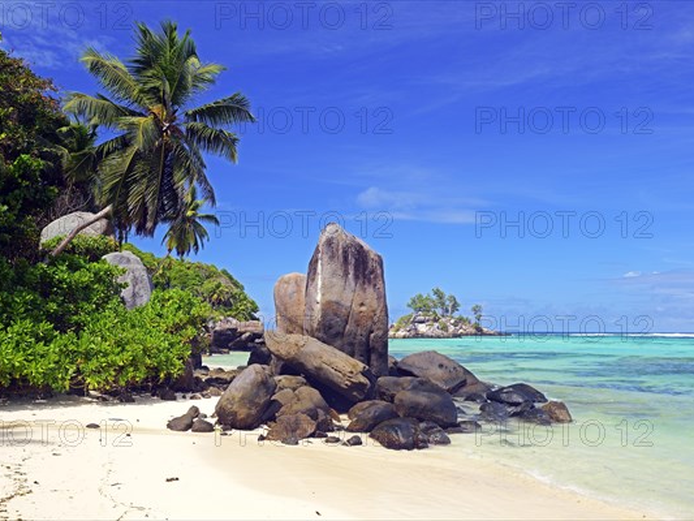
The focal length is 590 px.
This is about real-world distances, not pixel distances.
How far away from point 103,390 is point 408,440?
6904mm

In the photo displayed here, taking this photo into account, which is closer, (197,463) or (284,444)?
(197,463)

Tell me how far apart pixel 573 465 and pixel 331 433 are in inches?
189

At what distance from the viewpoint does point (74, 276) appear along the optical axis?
14408mm

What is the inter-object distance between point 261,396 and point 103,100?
16015 millimetres

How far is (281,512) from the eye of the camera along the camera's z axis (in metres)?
6.57

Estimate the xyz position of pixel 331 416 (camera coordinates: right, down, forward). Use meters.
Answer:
(-0.36, 3.59, 13.51)

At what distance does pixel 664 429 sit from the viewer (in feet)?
48.4

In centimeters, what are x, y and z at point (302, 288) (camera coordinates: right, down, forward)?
(-145, 92, 1921)

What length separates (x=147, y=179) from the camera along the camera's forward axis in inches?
871

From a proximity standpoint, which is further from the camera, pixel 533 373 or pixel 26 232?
pixel 533 373

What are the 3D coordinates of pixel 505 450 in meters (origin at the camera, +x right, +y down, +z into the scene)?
(3.26, 3.89, 12.05)

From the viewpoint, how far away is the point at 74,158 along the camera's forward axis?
2659 centimetres

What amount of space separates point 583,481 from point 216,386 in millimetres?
10868

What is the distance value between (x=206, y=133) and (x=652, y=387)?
67.6ft

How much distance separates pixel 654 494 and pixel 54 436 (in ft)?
31.2

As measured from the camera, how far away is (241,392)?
1187cm

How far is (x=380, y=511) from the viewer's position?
7.02m

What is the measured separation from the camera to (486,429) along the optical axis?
14.2 meters

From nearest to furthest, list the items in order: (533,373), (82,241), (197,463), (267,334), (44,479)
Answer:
(44,479) → (197,463) → (267,334) → (82,241) → (533,373)

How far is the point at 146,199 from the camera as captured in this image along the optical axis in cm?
2205

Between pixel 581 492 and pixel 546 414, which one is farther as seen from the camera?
pixel 546 414

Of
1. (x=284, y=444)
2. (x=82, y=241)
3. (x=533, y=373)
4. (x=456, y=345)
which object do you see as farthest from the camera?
(x=456, y=345)
